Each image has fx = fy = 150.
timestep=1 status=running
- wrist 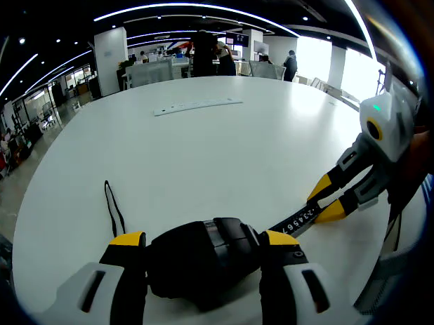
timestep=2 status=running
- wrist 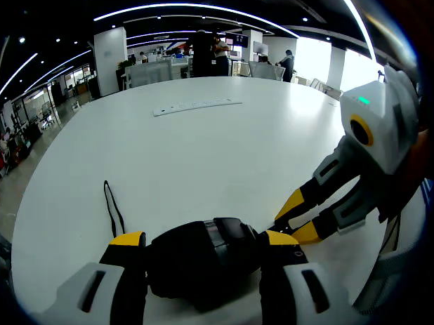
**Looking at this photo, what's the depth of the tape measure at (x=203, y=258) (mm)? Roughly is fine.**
69

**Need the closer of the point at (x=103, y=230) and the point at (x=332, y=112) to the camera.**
point at (x=103, y=230)

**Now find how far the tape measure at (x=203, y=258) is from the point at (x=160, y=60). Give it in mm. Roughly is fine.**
1739

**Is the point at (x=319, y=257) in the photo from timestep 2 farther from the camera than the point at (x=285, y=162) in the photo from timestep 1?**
no

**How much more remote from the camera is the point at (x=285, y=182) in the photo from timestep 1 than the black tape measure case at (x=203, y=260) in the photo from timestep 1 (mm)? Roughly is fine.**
147

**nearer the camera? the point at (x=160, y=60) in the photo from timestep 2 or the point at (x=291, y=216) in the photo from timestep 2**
point at (x=291, y=216) in the photo from timestep 2

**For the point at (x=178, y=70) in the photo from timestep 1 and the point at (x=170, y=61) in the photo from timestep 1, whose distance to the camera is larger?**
point at (x=178, y=70) in the photo from timestep 1

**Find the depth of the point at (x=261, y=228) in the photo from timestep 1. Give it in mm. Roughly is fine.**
159

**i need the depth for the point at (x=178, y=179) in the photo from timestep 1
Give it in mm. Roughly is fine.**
211

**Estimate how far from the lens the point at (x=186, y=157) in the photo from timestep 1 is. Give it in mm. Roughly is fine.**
251

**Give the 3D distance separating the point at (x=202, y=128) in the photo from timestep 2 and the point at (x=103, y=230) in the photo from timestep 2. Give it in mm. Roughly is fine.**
278

